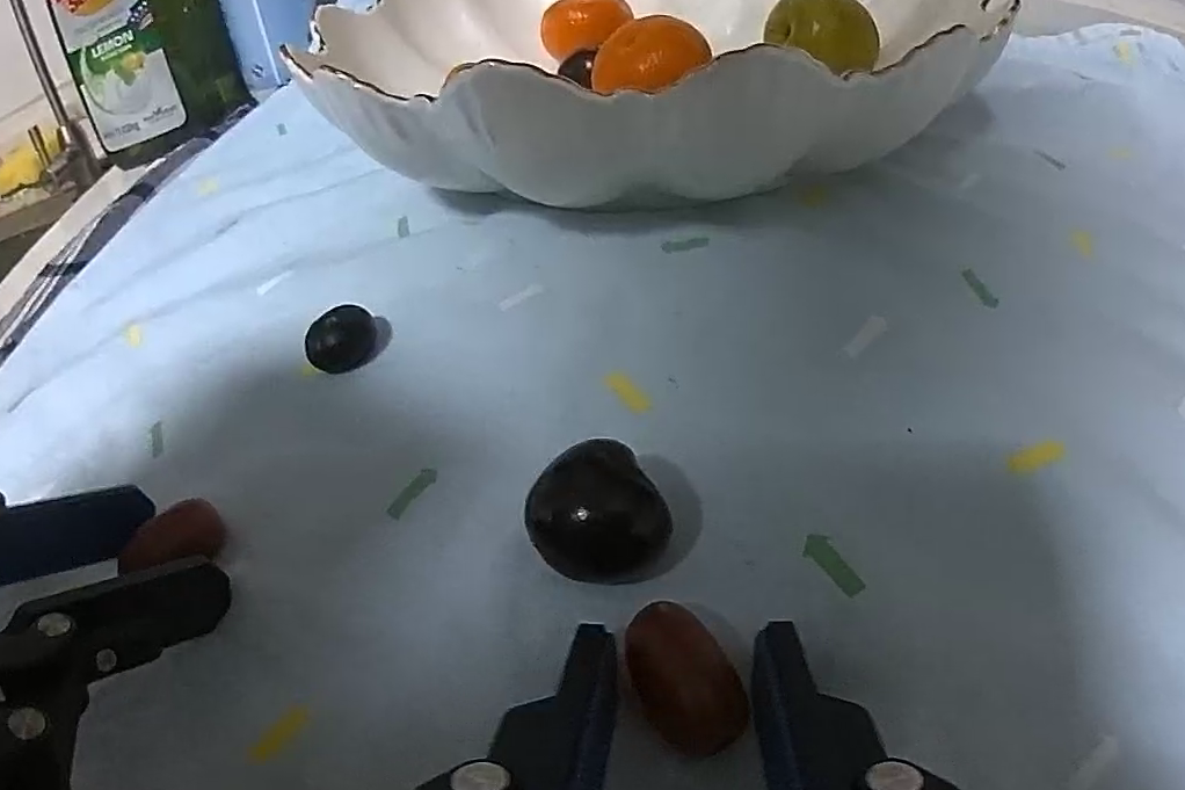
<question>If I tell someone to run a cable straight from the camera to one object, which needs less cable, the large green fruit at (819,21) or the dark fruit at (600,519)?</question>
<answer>The dark fruit.</answer>
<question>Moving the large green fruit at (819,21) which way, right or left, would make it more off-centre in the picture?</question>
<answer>Right.</answer>
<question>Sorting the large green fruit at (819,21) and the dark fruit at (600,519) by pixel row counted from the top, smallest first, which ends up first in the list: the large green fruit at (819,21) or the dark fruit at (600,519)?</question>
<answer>The large green fruit.</answer>
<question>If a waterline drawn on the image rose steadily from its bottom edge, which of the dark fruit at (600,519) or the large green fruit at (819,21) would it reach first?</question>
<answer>The dark fruit.</answer>
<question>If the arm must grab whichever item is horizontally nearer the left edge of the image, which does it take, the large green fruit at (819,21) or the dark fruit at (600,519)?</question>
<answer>The dark fruit.</answer>
